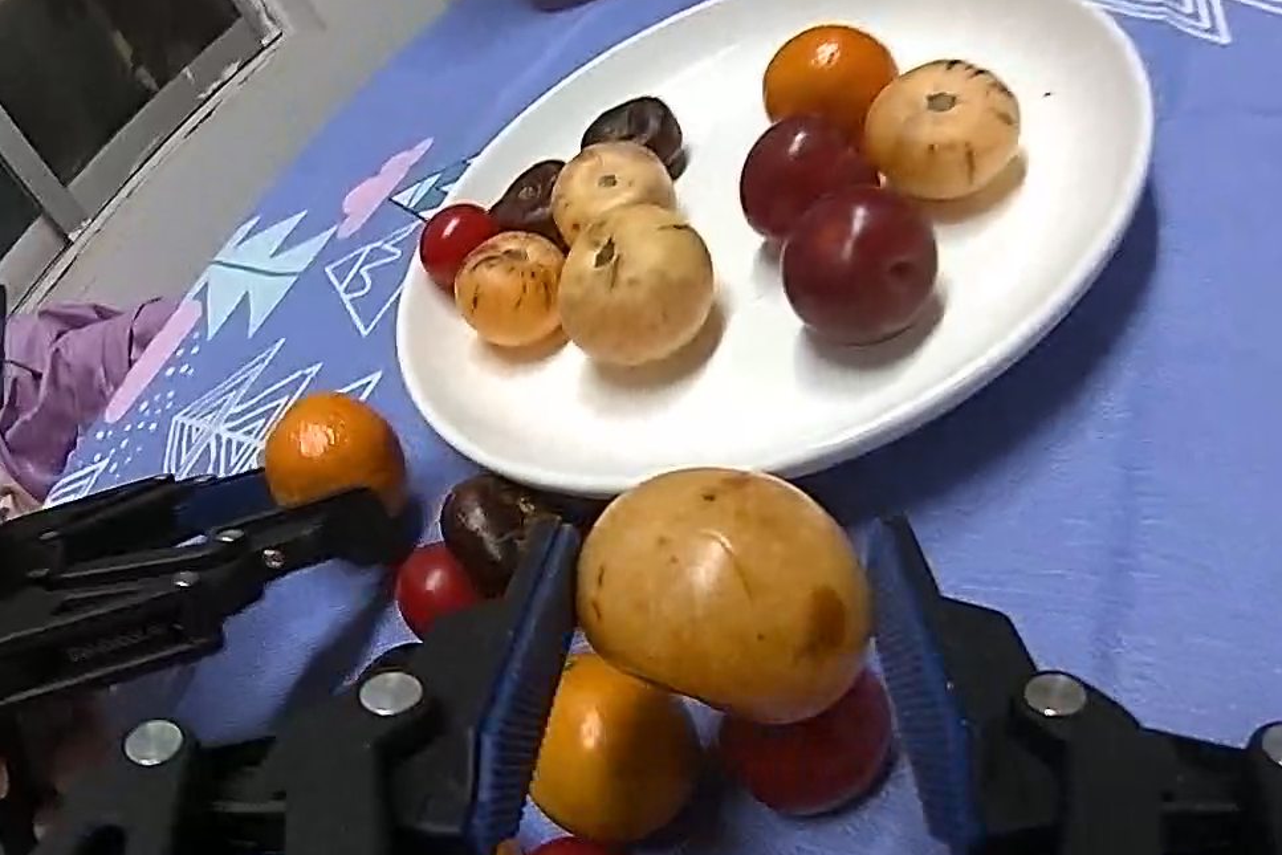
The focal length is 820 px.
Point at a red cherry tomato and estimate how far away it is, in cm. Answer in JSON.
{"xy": [455, 228], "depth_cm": 27.6}
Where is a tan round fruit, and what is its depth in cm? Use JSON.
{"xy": [720, 587], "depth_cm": 10.5}
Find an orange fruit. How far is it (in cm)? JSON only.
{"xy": [330, 444], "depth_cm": 22.1}
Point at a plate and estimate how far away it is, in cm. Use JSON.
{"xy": [780, 402], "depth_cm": 21.4}
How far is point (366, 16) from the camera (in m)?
1.421
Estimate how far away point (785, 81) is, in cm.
25.4
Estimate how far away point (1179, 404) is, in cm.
17.2
